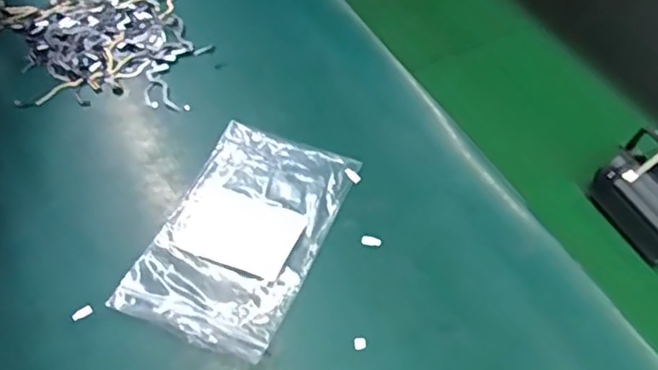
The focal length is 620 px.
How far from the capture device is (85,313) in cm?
36.3

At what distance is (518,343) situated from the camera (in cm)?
33.7

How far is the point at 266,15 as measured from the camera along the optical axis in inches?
19.60

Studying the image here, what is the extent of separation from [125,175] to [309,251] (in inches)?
5.60

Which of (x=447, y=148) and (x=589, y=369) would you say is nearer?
(x=589, y=369)

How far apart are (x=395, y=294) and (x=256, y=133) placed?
6.10 inches

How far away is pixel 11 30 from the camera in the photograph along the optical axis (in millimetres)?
527

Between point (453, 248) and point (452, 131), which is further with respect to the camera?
point (452, 131)

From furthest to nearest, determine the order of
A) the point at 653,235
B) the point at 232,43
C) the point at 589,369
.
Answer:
the point at 232,43, the point at 653,235, the point at 589,369

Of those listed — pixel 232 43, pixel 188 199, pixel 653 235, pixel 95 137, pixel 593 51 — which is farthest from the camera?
pixel 593 51

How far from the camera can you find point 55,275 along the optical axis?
38.2 cm

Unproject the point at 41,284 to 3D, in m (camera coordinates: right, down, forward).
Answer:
(-0.176, 0.061, 0.379)

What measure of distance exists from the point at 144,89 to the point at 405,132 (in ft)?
0.663

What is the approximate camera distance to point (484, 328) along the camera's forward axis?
344 mm

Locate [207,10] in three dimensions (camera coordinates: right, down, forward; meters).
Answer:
(-0.103, -0.148, 0.524)

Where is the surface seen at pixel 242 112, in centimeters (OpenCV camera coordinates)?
(-6.3, -5.3, 45.3)

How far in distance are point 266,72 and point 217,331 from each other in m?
0.206

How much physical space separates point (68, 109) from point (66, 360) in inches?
7.96

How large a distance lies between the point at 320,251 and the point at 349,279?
0.085ft

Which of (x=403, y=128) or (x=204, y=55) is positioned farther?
(x=204, y=55)

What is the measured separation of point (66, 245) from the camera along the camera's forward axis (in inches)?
15.53

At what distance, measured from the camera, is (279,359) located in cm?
34.0

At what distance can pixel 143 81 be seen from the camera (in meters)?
0.477
